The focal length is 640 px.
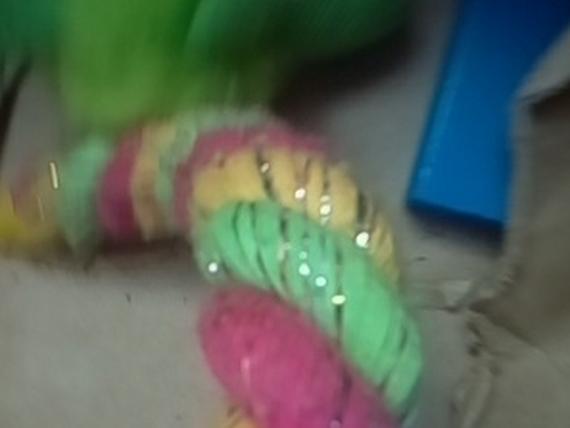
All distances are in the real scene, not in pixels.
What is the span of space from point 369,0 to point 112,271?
0.069 meters

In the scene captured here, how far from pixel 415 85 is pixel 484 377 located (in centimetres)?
5.6

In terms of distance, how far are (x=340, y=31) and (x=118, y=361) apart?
0.074 metres

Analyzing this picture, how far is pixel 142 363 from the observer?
0.124 metres

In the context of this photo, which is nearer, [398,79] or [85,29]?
[85,29]

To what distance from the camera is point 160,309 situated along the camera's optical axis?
125 millimetres

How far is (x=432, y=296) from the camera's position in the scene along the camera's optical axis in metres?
0.118

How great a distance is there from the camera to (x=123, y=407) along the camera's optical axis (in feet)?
0.404

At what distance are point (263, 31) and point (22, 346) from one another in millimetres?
78

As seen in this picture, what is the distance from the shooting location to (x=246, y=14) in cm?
9.3

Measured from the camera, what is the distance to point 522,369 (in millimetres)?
114

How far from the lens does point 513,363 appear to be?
11.4cm

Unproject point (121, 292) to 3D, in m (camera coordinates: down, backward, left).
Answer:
(0.015, -0.126, 0.033)

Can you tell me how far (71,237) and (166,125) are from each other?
0.034m

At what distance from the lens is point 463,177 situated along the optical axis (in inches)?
4.26

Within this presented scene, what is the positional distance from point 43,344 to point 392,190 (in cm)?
7.6

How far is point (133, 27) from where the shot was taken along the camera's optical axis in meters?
0.091

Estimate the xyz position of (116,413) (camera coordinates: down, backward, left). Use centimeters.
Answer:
(4.0, -12.3, 3.4)

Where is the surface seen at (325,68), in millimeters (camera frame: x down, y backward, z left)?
(-28, -127, -8)

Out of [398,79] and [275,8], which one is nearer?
[275,8]
